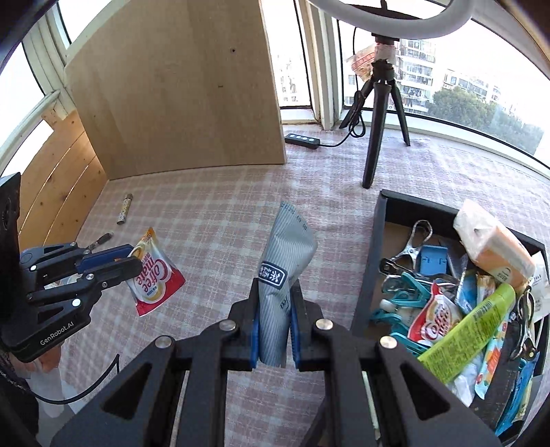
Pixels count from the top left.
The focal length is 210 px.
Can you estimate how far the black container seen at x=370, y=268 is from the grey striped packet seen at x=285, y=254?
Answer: Close to 13.1 cm.
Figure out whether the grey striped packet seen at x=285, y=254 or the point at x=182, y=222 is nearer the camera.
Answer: The grey striped packet seen at x=285, y=254 is nearer the lens.
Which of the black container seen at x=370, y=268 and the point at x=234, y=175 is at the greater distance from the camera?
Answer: I think the point at x=234, y=175.
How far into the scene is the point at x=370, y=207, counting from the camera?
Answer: I'd say 27.8 cm.
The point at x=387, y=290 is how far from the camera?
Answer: Around 16.8 cm.
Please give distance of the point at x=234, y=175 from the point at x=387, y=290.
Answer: I'd say 30.2 cm.
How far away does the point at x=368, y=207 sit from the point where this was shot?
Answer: I'd say 27.9 cm.
